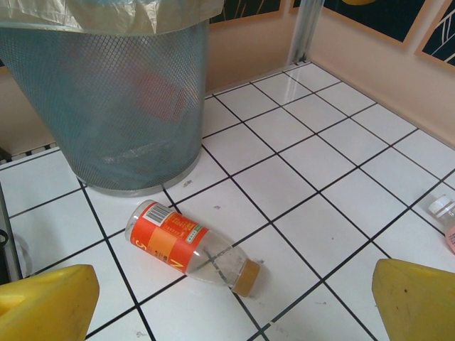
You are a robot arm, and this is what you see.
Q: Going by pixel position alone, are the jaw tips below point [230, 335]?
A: No.
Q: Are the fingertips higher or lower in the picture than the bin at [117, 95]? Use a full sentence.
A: The fingertips are lower in the picture.
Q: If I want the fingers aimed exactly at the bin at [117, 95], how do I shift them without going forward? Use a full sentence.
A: The offset is 111 millimetres to the left and 18 millimetres up.
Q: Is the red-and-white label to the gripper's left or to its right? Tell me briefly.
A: Going by the photo, left.
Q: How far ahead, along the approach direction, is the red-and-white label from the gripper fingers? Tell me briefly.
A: 180 millimetres in the pointing direction.
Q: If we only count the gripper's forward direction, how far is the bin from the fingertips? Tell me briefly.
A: Looks like 212 millimetres.
